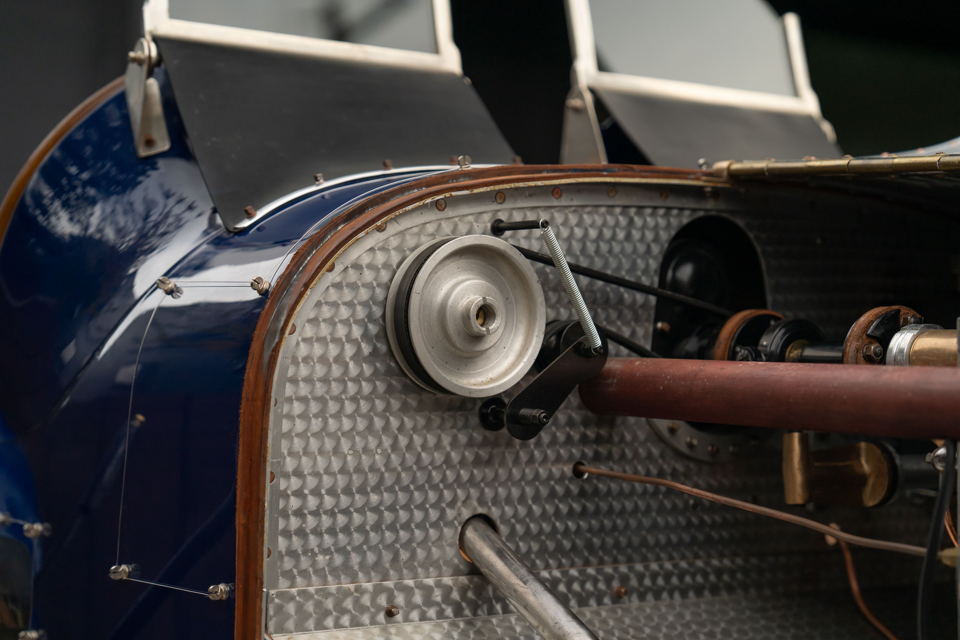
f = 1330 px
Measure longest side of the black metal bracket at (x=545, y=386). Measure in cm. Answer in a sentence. I make the black metal bracket at (x=545, y=386) about 12.7cm.
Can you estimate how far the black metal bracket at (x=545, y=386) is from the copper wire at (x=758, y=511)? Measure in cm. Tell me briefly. Around 20.7cm, point to point.
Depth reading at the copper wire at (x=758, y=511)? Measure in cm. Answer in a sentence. It's 112.1cm away.
